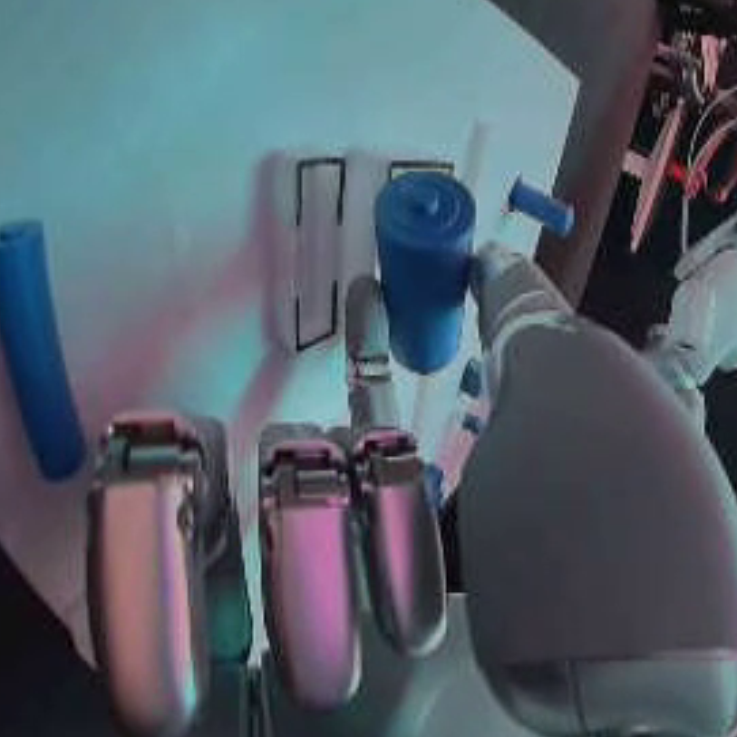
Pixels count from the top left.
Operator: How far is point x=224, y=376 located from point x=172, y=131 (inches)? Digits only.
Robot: 2.7
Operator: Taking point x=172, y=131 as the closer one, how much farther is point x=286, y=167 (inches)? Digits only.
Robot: 1.2
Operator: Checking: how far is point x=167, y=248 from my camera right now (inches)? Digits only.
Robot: 3.9
